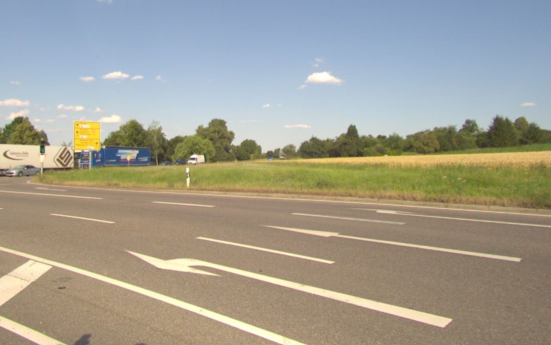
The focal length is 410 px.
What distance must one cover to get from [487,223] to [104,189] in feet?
63.6

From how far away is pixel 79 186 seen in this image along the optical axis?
2454cm

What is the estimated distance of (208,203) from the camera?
14581 millimetres

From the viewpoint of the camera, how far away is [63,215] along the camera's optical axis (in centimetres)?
1143

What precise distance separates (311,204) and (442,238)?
20.4 ft

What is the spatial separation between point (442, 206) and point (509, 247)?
5309 mm

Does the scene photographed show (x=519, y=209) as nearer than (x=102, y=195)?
Yes

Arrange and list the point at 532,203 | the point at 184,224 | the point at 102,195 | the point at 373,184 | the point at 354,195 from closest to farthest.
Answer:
1. the point at 184,224
2. the point at 532,203
3. the point at 354,195
4. the point at 373,184
5. the point at 102,195

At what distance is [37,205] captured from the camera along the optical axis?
557 inches

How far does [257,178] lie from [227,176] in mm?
2291

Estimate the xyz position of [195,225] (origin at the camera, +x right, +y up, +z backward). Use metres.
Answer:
(-1.84, -1.18, -9.31)

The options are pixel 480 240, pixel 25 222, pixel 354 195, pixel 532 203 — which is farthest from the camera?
pixel 354 195

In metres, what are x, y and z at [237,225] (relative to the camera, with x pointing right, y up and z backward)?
(-0.88, -1.17, -9.49)

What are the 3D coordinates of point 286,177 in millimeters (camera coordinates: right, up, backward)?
(464, -228, -19837)

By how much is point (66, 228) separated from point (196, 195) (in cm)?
874

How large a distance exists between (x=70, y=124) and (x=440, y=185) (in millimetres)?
30798

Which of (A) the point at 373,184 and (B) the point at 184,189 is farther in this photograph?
(B) the point at 184,189

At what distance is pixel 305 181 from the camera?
62.5 ft

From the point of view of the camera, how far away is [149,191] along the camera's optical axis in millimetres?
20209

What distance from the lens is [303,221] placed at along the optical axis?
32.5 feet

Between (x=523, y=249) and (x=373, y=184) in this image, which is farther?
(x=373, y=184)

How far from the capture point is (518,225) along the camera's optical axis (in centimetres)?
916

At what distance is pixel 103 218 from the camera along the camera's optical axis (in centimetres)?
1073
